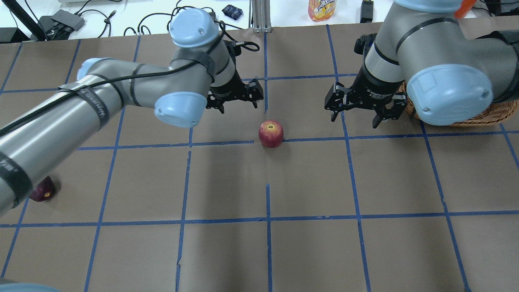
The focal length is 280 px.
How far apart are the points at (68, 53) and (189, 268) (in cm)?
93.8
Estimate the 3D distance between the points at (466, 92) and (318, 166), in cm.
55.9
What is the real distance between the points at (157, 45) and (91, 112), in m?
0.770
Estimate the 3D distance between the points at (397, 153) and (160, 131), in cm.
73.8
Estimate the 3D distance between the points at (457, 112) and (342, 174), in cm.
51.8
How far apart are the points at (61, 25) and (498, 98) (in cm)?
152.7
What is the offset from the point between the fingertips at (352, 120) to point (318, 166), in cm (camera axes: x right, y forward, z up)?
-3.4, 21.0, -11.7
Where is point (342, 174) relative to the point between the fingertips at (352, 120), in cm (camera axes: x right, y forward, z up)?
3.3, 19.7, -14.0
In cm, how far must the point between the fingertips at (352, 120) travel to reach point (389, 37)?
25.2
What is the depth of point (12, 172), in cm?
30.9
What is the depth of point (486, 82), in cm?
30.3
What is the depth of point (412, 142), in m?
0.859
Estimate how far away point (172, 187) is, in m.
0.837
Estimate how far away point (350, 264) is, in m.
0.727
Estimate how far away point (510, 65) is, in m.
0.310
